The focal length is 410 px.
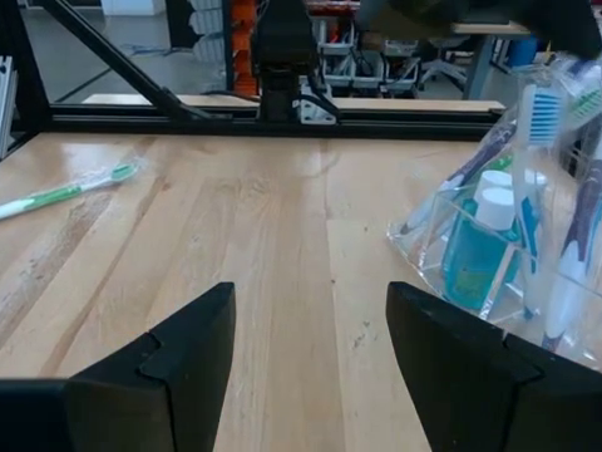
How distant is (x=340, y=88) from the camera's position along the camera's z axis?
210.9cm

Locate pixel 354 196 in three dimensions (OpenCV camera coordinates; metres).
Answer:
(0.058, -0.033, 0.457)

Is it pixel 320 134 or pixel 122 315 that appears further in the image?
pixel 320 134

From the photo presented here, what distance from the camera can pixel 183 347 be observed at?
0.219 ft

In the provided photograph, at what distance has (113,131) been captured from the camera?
0.58m

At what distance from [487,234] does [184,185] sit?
0.32 m

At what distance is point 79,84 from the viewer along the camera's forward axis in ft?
9.97

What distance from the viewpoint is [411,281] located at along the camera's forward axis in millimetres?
346

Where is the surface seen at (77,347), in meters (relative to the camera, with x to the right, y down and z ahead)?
(-0.158, 0.085, 0.272)

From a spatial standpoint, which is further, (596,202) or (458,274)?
(458,274)

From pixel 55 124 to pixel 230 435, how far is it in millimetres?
549

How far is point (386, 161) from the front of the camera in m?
0.53

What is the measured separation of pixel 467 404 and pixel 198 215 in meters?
0.37

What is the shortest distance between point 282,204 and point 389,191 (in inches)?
4.87

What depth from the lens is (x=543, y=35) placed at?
0.23 metres

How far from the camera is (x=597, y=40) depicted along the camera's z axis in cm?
23.1

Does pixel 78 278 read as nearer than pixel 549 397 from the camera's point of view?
No

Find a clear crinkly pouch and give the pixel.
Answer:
[532, 239]
